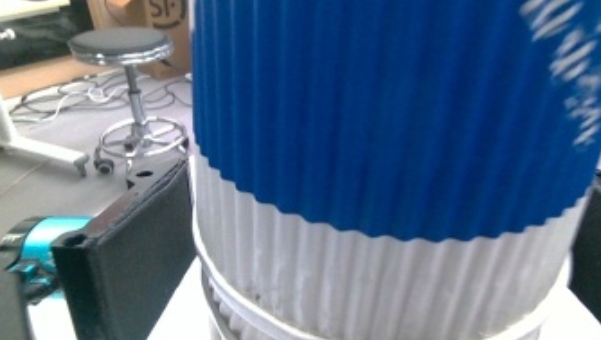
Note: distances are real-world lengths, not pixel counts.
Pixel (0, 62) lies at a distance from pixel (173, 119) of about 1.07m.
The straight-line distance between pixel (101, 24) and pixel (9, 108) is 0.71m.
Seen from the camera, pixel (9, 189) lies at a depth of 1.51m.
